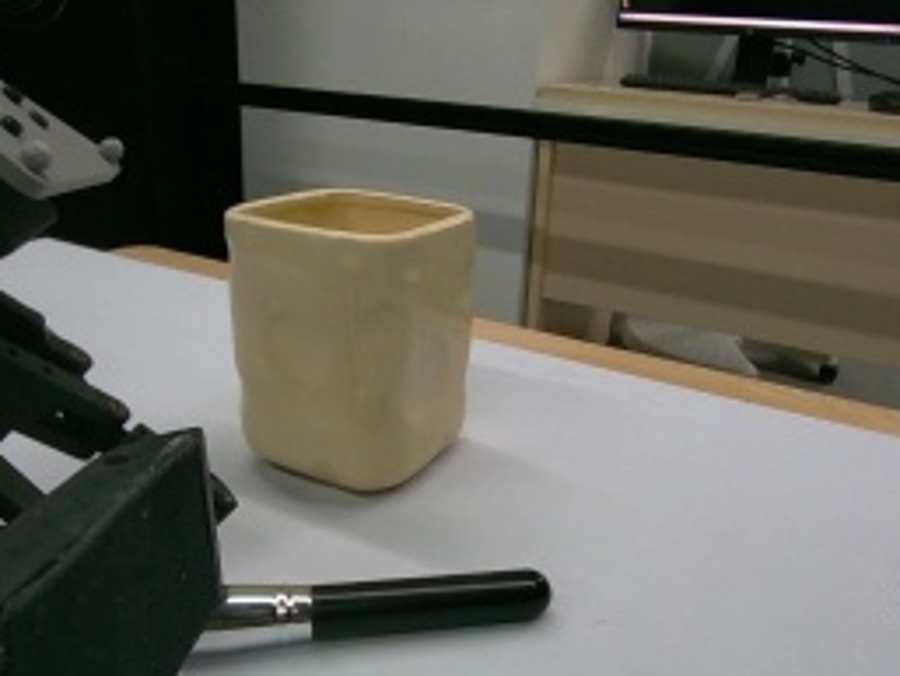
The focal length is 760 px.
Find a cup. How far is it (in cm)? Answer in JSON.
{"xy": [355, 330], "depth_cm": 28.1}
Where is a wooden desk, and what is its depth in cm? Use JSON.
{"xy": [845, 253], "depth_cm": 132.8}
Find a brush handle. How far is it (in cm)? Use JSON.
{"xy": [432, 604], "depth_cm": 24.4}
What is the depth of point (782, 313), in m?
1.42
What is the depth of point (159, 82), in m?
1.49
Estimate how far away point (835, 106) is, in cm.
141.7
